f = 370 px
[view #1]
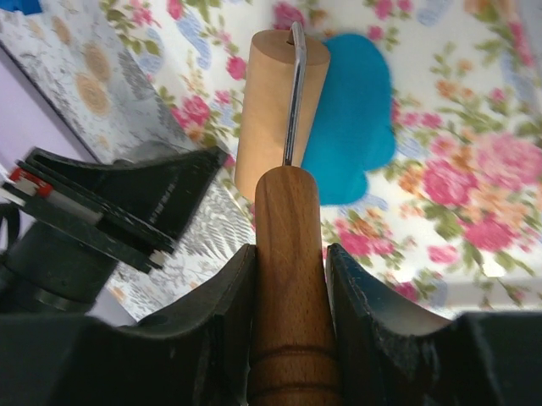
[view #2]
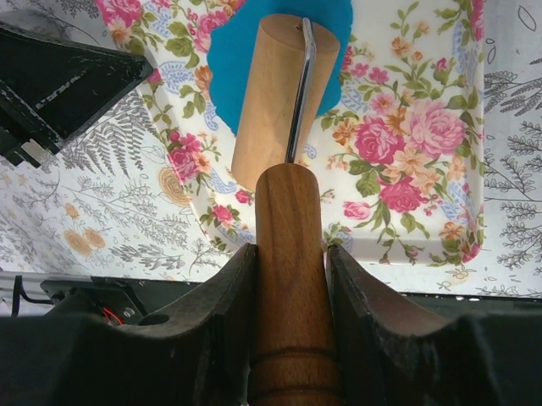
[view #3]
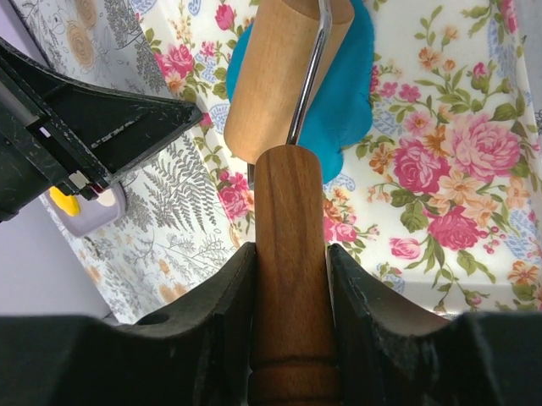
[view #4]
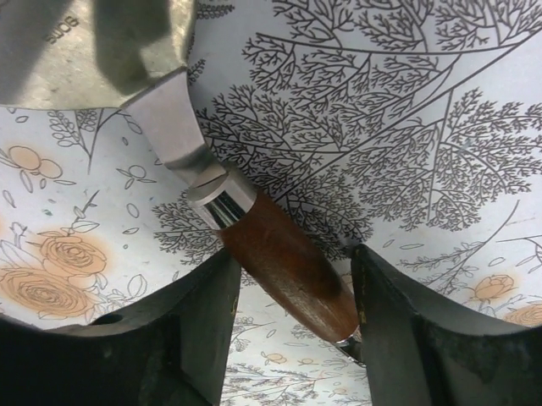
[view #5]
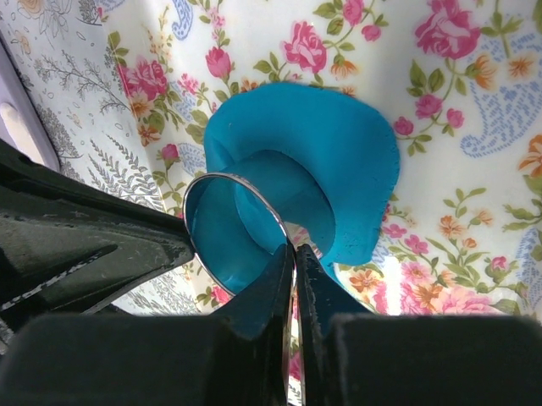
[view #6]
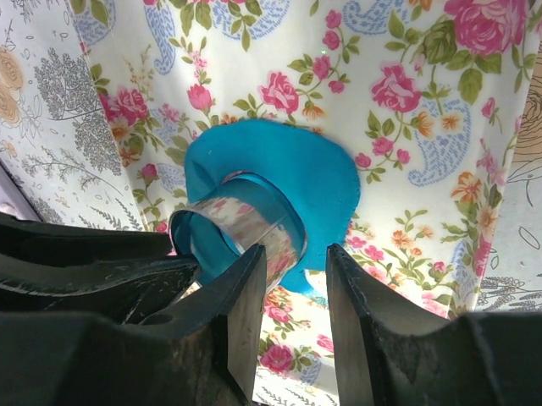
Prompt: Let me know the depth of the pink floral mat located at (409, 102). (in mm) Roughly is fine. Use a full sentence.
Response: The camera's distance to the pink floral mat located at (409, 102) comes out to 144 mm.

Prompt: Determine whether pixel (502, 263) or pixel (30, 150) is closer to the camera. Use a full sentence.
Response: Of pixel (502, 263) and pixel (30, 150), the shallower in depth is pixel (502, 263).

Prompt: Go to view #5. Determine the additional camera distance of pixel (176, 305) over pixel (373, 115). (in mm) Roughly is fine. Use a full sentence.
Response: The camera's distance to pixel (176, 305) is greater than its distance to pixel (373, 115) by 215 mm.

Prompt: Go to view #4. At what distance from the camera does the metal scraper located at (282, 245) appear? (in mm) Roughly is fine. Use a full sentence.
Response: Judging by eye, the metal scraper located at (282, 245) is 115 mm from the camera.

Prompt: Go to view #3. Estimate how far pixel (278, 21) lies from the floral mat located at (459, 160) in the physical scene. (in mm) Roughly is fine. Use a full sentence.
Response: The vector from the floral mat located at (459, 160) to pixel (278, 21) has a length of 108 mm.

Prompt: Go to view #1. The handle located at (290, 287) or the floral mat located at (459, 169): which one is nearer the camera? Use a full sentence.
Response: The nearer to the camera, of the handle located at (290, 287) and the floral mat located at (459, 169), is the handle.

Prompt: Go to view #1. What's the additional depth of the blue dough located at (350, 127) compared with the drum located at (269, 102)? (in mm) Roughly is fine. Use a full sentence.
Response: Along the optical axis, the blue dough located at (350, 127) is offset behind the drum located at (269, 102) by 31 mm.

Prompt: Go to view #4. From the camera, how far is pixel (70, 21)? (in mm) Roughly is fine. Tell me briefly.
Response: In camera coordinates, pixel (70, 21) has a depth of 85 mm.

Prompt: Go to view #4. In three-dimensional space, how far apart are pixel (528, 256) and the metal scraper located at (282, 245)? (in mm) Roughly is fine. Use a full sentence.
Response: The vector from pixel (528, 256) to the metal scraper located at (282, 245) has a length of 108 mm.

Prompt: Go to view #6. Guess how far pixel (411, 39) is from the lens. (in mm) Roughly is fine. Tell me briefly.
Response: The camera sees pixel (411, 39) at a depth of 133 mm.

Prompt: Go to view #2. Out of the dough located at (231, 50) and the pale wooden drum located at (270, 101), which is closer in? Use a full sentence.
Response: The nearer to the camera, of the dough located at (231, 50) and the pale wooden drum located at (270, 101), is the pale wooden drum.

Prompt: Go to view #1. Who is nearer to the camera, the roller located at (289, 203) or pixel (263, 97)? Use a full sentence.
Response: Between the roller located at (289, 203) and pixel (263, 97), the one more in the foreground is the roller located at (289, 203).

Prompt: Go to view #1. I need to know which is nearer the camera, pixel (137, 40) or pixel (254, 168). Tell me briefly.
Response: Depth-wise, of pixel (137, 40) and pixel (254, 168), the nearer is pixel (254, 168).

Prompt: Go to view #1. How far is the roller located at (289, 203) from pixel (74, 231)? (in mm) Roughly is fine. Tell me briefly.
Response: The roller located at (289, 203) and pixel (74, 231) are 138 mm apart.

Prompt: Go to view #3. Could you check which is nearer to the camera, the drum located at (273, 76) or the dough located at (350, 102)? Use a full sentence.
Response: The drum located at (273, 76) and the dough located at (350, 102) differ in depth, and the closer of them is the drum.

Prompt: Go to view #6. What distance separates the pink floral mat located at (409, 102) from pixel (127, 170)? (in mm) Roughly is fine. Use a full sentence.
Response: The distance from the pink floral mat located at (409, 102) to pixel (127, 170) is 179 mm.

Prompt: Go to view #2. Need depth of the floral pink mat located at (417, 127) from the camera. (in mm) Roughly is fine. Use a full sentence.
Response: The depth at the floral pink mat located at (417, 127) is 205 mm.

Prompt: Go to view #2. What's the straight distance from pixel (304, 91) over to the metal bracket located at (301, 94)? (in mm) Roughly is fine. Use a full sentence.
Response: The direct distance between pixel (304, 91) and the metal bracket located at (301, 94) works out to 2 mm.

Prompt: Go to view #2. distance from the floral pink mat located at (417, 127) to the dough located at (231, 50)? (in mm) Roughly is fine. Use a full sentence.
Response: From the floral pink mat located at (417, 127) to the dough located at (231, 50) it is 122 mm.

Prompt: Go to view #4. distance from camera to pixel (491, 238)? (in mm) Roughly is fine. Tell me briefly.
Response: The depth at pixel (491, 238) is 137 mm.

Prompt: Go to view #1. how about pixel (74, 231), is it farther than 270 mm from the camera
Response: No

